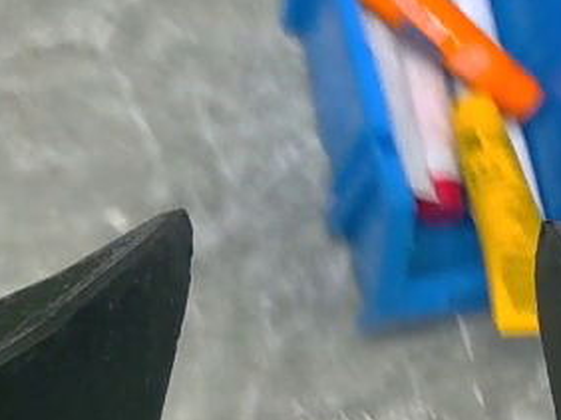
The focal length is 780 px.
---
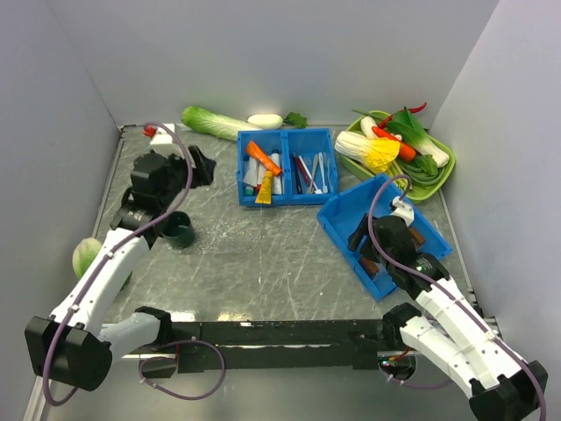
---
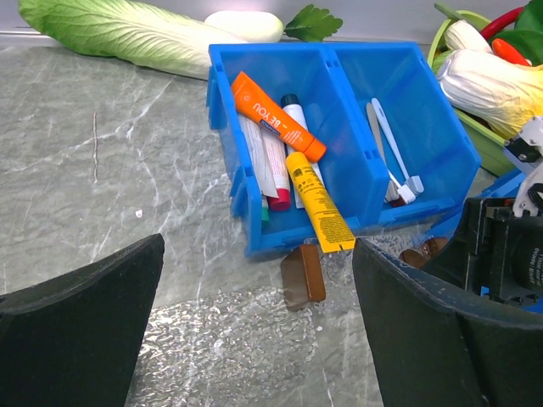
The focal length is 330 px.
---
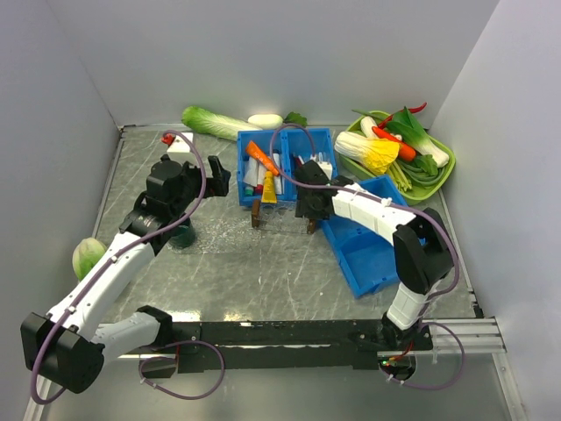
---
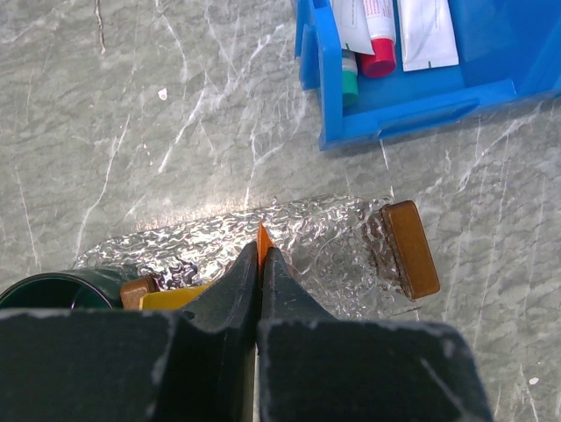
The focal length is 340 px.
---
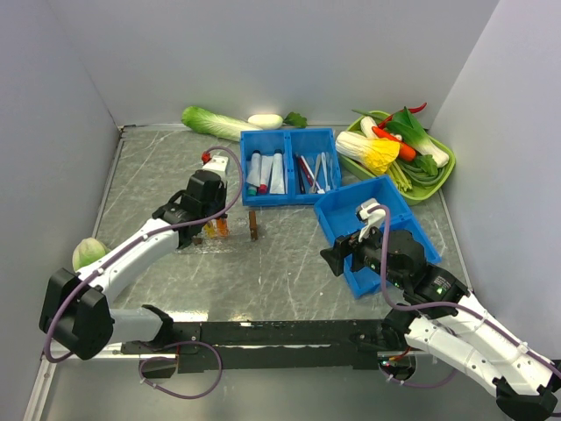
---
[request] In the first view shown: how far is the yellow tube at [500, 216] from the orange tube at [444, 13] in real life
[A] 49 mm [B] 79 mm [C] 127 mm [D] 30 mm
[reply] [C]
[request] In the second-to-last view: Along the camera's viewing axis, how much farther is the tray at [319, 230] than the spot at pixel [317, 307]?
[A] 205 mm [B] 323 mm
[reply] [A]
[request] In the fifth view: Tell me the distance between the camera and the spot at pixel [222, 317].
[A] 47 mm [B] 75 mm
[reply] [B]
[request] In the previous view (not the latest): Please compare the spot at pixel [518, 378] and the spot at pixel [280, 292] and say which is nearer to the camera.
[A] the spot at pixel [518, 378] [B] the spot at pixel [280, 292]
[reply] [B]
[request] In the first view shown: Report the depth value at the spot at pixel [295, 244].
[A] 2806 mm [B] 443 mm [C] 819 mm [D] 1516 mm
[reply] [B]
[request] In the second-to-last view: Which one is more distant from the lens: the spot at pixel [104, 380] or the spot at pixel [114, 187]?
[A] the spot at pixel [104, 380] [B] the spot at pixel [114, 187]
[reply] [B]
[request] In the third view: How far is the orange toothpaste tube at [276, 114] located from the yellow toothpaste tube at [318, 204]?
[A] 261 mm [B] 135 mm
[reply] [B]
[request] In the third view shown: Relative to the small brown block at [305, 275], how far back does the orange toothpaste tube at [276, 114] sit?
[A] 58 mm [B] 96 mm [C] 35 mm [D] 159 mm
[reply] [B]
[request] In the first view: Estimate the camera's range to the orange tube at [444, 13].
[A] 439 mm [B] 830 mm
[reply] [A]
